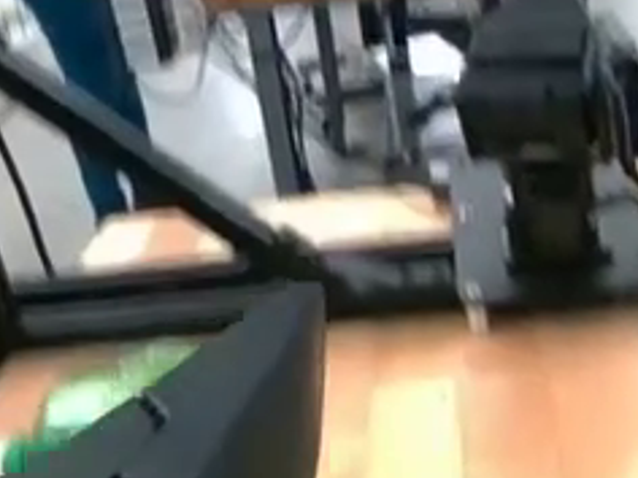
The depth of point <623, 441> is 40.6 cm.
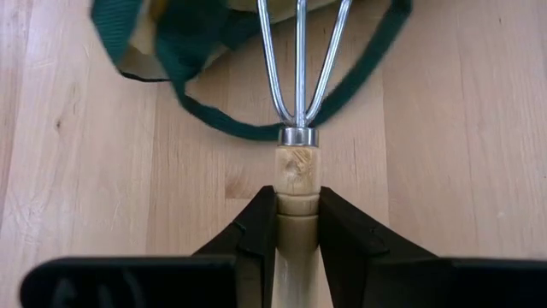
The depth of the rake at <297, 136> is 9.8 cm.
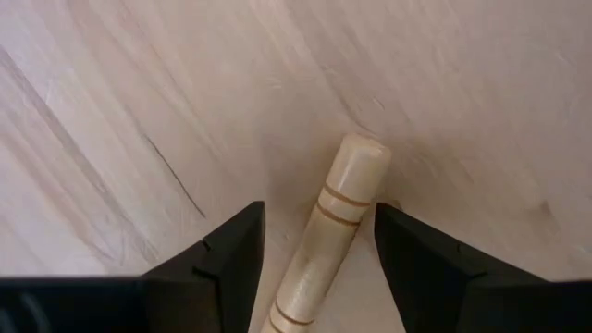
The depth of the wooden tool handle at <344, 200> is 10.0 cm.
